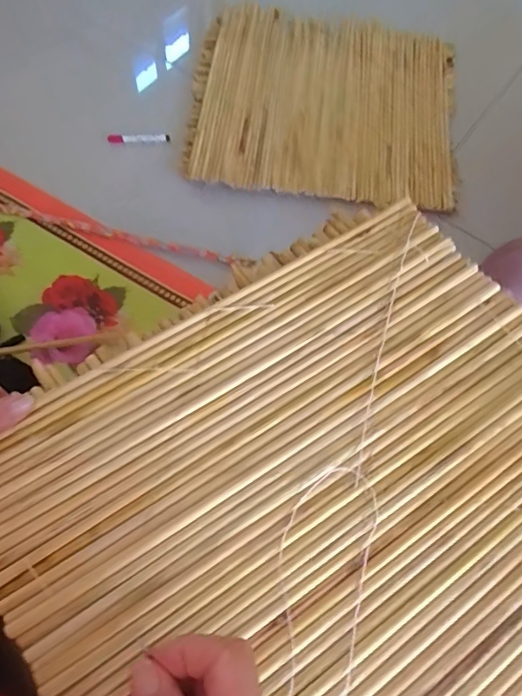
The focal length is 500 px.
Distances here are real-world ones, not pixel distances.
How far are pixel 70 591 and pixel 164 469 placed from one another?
0.099 m

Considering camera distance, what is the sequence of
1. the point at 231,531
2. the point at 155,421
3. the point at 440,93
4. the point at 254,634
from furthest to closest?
the point at 440,93
the point at 155,421
the point at 231,531
the point at 254,634

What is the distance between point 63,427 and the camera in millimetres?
380

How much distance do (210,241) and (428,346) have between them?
619 millimetres

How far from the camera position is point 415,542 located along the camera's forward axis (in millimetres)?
333

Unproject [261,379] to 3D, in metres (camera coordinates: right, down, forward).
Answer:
(0.000, 0.026, 0.403)

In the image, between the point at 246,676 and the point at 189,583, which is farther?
the point at 189,583

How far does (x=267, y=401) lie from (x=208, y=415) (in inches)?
1.86

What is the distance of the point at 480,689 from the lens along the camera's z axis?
0.932 ft

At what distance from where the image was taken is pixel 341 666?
0.957 feet

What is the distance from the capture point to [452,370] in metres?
0.405

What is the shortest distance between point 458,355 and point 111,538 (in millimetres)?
303

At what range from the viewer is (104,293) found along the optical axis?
0.818 m

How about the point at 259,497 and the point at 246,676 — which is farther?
the point at 259,497

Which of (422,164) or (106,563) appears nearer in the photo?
(106,563)

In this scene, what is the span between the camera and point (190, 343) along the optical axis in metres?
0.420

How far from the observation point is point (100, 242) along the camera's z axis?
2.891ft

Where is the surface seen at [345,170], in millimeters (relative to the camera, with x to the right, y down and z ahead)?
(152, -315, 922)

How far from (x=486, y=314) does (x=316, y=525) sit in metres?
0.236

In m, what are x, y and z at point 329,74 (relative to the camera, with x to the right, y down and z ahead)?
(0.138, -0.543, 1.048)

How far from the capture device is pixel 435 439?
37.3 cm

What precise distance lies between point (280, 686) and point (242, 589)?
6.1 cm

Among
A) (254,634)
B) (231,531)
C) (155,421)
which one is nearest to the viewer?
(254,634)
